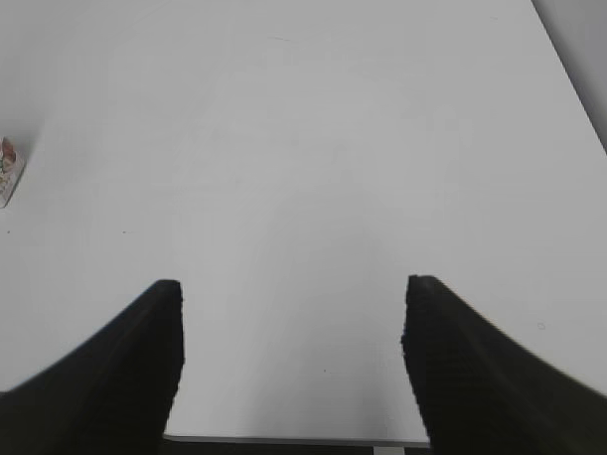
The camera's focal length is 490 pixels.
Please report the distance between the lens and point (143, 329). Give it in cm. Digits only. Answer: 9.4
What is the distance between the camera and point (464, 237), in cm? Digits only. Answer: 41.8
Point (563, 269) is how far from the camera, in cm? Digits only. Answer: 40.4
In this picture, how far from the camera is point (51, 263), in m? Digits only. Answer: 0.386
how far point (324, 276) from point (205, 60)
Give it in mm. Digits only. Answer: 300
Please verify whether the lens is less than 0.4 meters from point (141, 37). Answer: No
